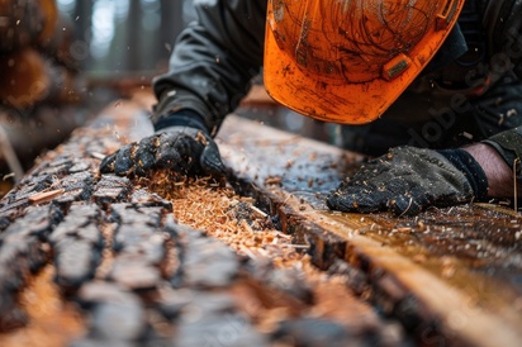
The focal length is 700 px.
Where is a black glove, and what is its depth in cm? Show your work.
Pixel: (412, 182)
Opposite edges: (328, 196), (483, 172)
Size in the image = √((483 - 328)² + (196 - 172)²) = 157 px
Real size ≈ 24.9 cm
Depth = focal length × real size / size in the image = 700 × 24.9 / 157 = 111.0 cm
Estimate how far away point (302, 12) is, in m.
1.149
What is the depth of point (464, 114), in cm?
146.6
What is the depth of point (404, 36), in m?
1.142
